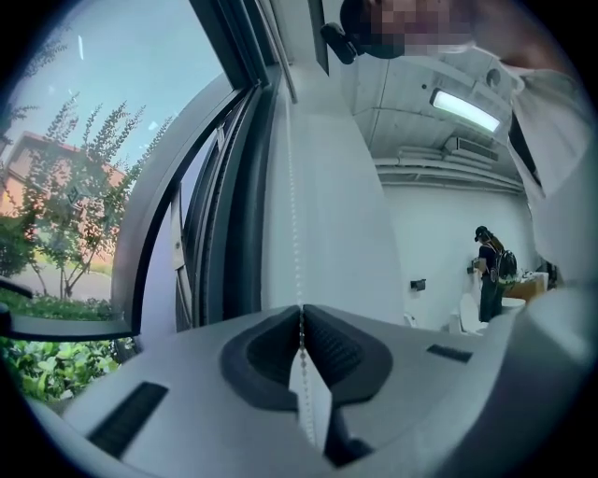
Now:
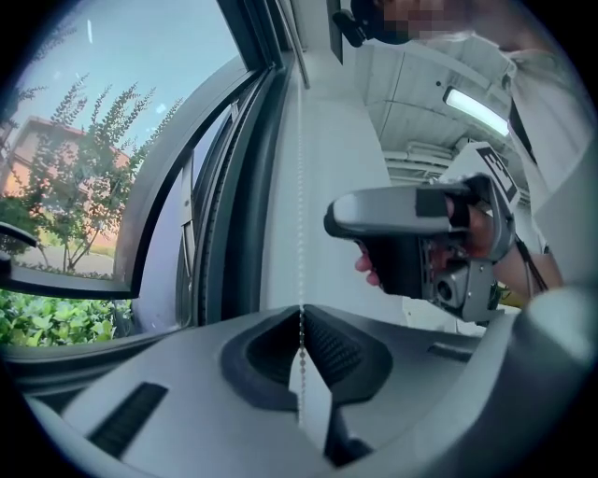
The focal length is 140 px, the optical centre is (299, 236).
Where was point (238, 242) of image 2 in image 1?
[233, 281]
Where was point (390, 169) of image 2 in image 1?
[381, 175]
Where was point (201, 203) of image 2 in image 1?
[190, 237]
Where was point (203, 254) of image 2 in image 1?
[197, 300]
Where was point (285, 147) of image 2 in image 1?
[276, 170]
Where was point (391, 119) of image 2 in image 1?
[380, 126]
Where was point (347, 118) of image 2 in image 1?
[339, 133]
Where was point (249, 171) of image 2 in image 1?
[238, 200]
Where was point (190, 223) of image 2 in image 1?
[180, 261]
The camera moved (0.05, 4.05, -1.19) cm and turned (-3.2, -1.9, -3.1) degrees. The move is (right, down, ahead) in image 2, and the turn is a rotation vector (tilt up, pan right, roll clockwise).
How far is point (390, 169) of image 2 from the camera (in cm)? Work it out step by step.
Same point in image 1: (381, 175)
Lens distortion: too large to triangulate
Depth by eye ≈ 166.5 cm
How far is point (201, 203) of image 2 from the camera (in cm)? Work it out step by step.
Same point in image 1: (190, 237)
Lens distortion: too large to triangulate
Depth by eye ≈ 23.1 cm
